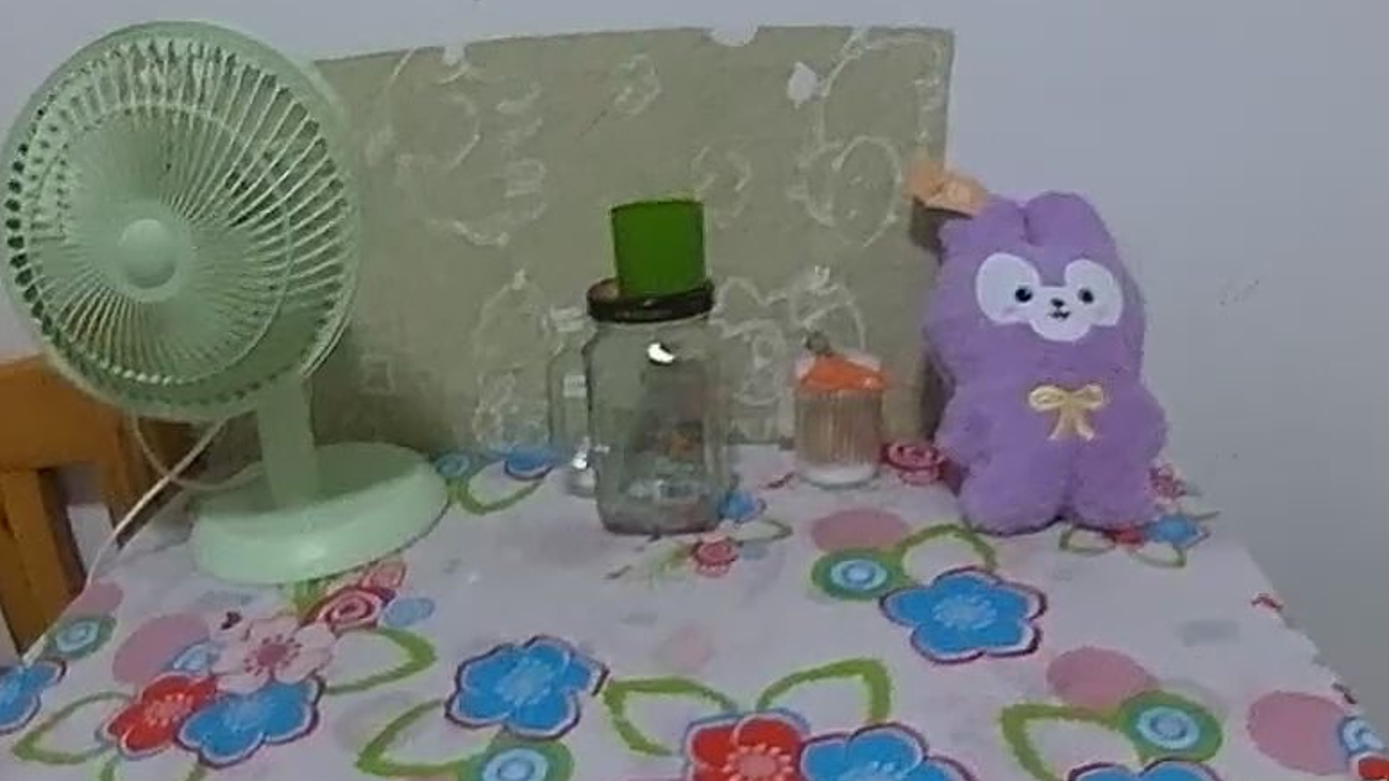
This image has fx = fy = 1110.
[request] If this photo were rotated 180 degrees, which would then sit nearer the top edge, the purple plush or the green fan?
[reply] The purple plush.
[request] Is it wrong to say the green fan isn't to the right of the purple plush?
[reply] No.
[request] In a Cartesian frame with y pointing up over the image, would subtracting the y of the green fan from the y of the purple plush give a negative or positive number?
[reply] Negative.
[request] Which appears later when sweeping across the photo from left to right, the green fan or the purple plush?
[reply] The purple plush.
